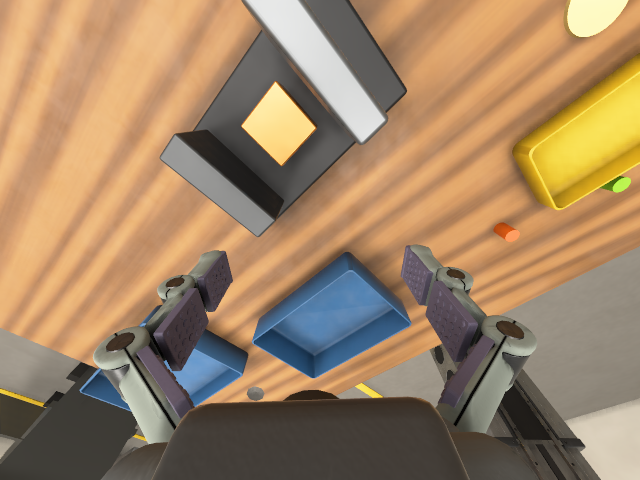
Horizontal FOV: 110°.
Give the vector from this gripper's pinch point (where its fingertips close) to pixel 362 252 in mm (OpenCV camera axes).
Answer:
(67, 5, 205)

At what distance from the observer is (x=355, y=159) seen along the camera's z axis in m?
0.278

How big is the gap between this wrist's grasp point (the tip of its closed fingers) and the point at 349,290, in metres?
0.254

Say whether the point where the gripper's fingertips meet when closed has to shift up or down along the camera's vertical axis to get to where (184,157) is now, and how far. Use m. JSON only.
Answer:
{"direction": "up", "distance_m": 0.085}

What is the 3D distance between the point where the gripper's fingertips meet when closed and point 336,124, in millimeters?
164

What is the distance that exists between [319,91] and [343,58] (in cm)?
2.2

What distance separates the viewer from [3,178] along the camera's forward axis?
0.293 metres

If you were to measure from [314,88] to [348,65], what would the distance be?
0.079 feet

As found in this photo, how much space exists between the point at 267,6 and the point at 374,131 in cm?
9.1

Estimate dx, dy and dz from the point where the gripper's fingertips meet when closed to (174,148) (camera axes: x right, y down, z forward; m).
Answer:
(-0.120, -0.091, 0.049)

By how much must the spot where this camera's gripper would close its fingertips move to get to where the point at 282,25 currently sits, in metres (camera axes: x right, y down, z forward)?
(-0.019, -0.136, -0.011)

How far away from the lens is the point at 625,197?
299mm

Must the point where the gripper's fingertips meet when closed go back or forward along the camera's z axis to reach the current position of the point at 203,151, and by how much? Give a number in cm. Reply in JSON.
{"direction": "forward", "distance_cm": 5.9}

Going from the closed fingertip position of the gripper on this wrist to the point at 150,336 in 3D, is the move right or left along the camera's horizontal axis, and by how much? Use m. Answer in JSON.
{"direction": "left", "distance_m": 0.062}

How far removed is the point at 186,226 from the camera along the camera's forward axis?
0.325m

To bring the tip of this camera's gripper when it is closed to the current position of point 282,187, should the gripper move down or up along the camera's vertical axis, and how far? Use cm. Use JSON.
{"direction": "up", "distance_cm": 7.6}

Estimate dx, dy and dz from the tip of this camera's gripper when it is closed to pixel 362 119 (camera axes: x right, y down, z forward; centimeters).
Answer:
(3.1, -9.5, 1.1)

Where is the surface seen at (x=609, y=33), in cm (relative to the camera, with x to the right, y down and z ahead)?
(28.2, -20.1, 21.9)

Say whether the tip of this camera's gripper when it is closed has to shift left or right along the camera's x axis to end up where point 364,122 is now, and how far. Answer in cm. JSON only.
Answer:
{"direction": "right", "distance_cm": 3.2}

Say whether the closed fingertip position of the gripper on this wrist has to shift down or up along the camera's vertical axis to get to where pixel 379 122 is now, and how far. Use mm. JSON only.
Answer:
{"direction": "up", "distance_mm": 93}
